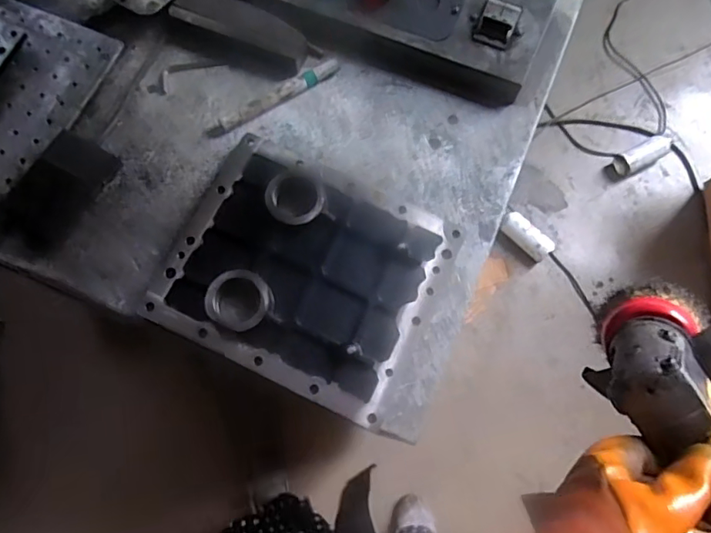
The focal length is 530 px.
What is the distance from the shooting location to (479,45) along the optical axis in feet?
1.786

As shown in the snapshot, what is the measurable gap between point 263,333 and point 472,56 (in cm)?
35.4

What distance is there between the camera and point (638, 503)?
27.4 centimetres

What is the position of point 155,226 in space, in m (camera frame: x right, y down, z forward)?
(-0.200, -0.040, 0.527)

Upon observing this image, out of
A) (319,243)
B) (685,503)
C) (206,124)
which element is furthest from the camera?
(206,124)

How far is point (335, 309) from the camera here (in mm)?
497

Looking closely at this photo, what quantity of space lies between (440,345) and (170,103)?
0.385 m

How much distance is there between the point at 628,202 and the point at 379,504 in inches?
38.64

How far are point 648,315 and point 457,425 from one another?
92.0cm

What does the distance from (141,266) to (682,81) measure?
1548 mm

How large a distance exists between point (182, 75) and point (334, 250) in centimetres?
26.8

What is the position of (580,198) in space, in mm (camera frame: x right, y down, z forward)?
(584, -177, 1364)

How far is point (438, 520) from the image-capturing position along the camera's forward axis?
3.968ft

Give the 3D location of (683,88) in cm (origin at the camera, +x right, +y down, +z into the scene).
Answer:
(90.6, -49.2, 145.1)

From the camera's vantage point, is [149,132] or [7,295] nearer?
[149,132]

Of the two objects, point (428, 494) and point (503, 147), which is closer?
point (503, 147)

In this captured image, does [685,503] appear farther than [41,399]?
No

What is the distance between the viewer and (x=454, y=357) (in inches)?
49.26

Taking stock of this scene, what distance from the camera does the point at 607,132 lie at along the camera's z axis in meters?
1.407

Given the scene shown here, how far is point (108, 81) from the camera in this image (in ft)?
1.909

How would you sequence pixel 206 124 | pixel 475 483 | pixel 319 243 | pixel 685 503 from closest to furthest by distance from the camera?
pixel 685 503 < pixel 319 243 < pixel 206 124 < pixel 475 483

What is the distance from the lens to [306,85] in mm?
566

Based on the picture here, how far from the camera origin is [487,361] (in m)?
1.247
